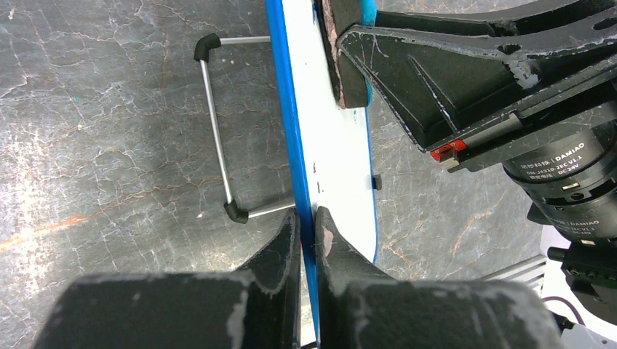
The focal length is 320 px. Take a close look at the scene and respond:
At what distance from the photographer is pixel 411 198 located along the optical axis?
41.5 centimetres

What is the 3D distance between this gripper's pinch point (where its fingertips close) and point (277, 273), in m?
0.074

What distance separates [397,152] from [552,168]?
0.226 metres

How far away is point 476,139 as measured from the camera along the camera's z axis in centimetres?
16.6

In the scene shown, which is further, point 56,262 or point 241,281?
point 56,262

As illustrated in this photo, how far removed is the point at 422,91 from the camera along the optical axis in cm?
16.7

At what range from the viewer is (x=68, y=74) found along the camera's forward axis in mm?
204

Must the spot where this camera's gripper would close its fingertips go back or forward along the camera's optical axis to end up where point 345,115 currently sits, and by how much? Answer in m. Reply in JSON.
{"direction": "forward", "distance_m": 0.065}

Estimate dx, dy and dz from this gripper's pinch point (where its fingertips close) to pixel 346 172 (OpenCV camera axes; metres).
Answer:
(0.024, -0.020, 0.060)

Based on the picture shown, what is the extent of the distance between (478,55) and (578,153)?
0.250ft

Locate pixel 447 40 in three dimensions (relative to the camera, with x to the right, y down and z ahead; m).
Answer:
(0.063, -0.064, 0.147)

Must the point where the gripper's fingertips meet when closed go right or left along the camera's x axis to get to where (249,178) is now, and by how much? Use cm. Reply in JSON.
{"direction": "left", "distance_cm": 5.6}

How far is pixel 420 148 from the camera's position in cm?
17.7

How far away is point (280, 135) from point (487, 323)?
10.82 inches

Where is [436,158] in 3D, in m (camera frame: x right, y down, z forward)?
(0.072, -0.010, 0.184)

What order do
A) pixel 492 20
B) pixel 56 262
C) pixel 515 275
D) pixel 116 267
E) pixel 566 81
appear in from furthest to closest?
pixel 515 275 → pixel 116 267 → pixel 56 262 → pixel 492 20 → pixel 566 81

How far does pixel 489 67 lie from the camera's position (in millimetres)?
147

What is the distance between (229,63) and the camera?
26.1cm

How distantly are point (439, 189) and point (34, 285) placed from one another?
1.445 ft

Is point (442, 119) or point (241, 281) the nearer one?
point (241, 281)

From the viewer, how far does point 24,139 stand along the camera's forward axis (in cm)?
19.7

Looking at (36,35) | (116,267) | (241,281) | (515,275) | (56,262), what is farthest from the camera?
(515,275)

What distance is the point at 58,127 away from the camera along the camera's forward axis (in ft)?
0.673

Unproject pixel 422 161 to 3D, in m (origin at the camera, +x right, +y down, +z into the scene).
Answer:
(0.145, -0.019, 0.418)

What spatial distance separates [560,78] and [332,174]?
11.0cm

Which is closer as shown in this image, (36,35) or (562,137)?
(562,137)

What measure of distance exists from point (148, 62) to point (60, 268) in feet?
0.518
